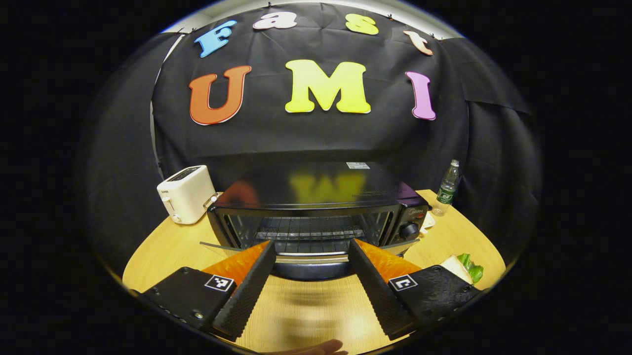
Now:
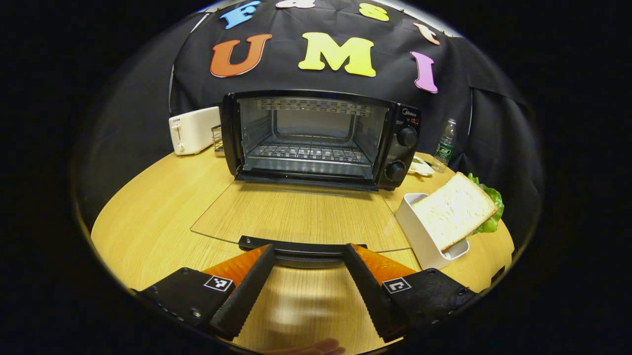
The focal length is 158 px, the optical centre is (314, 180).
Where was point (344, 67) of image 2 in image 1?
[336, 105]
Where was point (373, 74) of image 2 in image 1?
[368, 109]
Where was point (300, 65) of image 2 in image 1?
[287, 108]
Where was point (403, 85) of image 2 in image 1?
[400, 118]
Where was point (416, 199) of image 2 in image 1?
hidden
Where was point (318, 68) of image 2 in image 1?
[307, 110]
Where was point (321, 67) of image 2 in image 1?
[311, 109]
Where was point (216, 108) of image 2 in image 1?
[204, 169]
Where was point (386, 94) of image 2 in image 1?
[383, 132]
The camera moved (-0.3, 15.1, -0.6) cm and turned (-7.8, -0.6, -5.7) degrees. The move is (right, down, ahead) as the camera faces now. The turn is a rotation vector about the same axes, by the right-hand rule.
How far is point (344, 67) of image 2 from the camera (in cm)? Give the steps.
Match in image 1: (336, 105)
Lens distortion: too large to triangulate
Depth ≈ 45.9 cm
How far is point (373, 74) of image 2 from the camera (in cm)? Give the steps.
Match in image 1: (368, 109)
Lens distortion: too large to triangulate
Depth ≈ 46.8 cm
